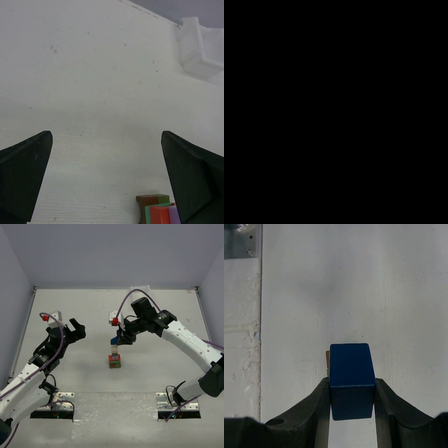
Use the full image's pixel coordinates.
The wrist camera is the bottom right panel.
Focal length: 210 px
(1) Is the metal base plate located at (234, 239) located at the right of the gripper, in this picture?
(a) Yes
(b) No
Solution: (b) No
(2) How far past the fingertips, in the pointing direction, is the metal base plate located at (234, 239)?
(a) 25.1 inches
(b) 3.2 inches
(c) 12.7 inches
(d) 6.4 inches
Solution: (c) 12.7 inches
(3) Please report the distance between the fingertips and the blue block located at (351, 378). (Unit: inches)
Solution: 0.7 inches
